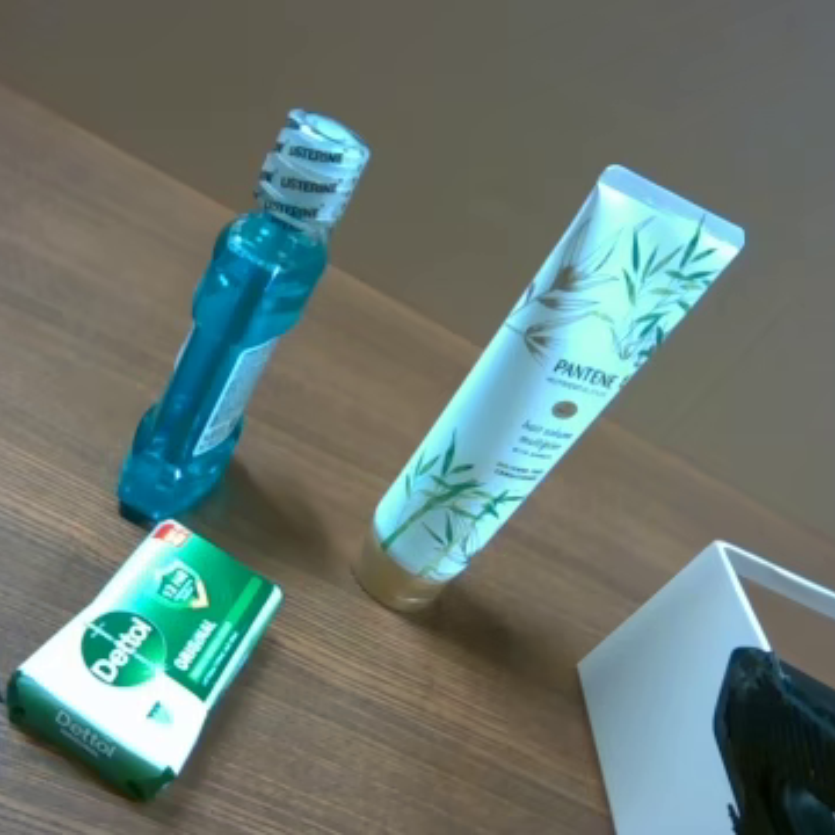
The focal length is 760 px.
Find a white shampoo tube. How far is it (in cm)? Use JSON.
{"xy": [645, 247], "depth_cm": 26.4}
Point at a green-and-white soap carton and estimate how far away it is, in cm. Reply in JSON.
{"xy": [119, 685], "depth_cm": 23.1}
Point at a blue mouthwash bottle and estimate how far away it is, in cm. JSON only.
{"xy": [263, 270], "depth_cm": 25.8}
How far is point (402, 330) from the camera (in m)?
0.586
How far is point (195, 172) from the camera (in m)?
0.603
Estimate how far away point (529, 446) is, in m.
0.299
